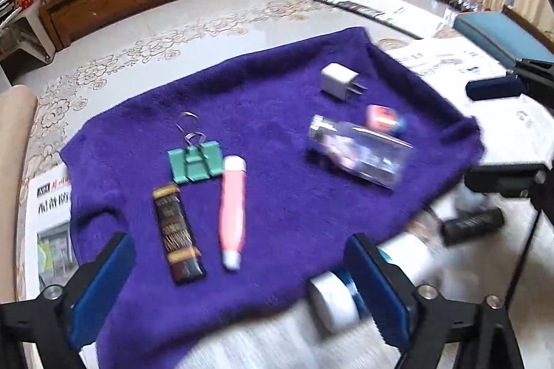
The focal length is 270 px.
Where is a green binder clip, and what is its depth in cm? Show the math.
Location: (198, 161)
Opposite edges: (167, 152), (215, 141)
Span in pixels = sqrt((215 - 167)^2 + (152 - 141)^2) = 49 px
Physical span: about 4.0 cm
Depth = focal length * physical span / span in pixels = 270 * 4.0 / 49 = 22.0 cm
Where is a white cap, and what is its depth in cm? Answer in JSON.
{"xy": [333, 305], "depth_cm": 12.5}
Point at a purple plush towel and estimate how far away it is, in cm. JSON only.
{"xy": [255, 103], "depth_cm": 27.0}
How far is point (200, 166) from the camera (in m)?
0.22
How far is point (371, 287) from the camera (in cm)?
8.0
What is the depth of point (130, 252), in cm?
10.4
